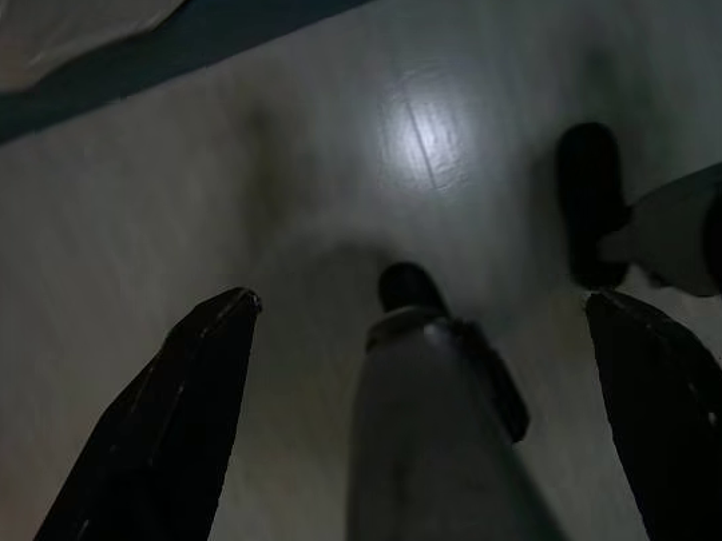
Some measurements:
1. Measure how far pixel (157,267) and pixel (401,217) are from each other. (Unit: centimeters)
28.3 cm.
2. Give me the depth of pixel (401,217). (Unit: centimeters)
61.1 cm.
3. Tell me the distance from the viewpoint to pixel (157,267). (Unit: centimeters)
62.5 cm.
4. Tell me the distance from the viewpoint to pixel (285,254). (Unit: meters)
0.624 m.
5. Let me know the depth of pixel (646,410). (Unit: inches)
3.4 in.
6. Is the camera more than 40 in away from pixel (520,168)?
No.
